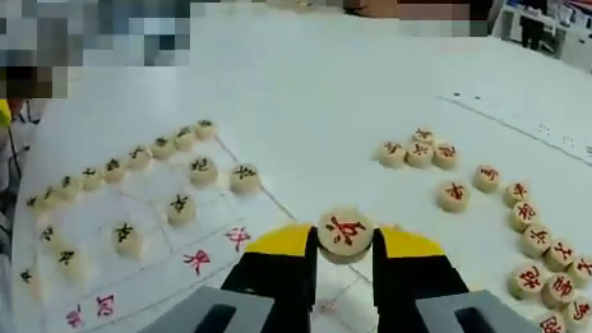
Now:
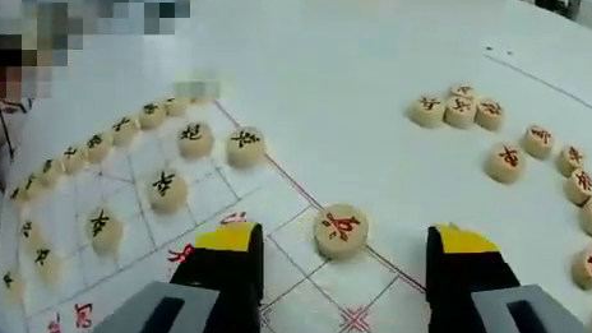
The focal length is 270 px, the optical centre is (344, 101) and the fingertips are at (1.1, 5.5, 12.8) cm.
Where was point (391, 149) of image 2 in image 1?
[358, 185]
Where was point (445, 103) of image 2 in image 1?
[406, 148]
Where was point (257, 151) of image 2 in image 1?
[253, 182]
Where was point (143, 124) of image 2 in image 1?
[155, 154]
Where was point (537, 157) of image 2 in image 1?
[485, 192]
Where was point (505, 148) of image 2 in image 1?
[453, 185]
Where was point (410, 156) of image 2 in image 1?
[373, 190]
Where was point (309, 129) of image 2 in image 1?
[295, 167]
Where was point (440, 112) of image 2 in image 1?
[401, 156]
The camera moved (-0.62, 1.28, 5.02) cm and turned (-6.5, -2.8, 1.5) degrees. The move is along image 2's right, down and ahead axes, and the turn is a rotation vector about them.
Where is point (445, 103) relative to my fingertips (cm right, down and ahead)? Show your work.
Match in image 1: (406, 148)
Lens distortion: too large to triangulate
Depth by eye: about 20.3 cm
Right of the camera: about 8.0 cm
Down from the camera: about 0.1 cm
From the fingertips = (right, down, depth) - fingertips = (8.0, 0.1, 20.3) - (1.1, 5.5, 12.8) = (6.9, -5.4, 7.5) cm
If I closed now, would that point be between the fingertips? no
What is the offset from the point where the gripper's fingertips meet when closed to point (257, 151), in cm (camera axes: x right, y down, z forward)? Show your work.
Match in image 1: (253, 182)
Lens distortion: too large to triangulate
Depth by eye: about 16.4 cm
Right of the camera: about -5.6 cm
Down from the camera: about 3.2 cm
From the fingertips = (right, down, depth) - fingertips = (-5.6, 3.2, 16.4) - (1.1, 5.5, 12.8) = (-6.7, -2.3, 3.6) cm
If I closed now, would that point be between the fingertips? no
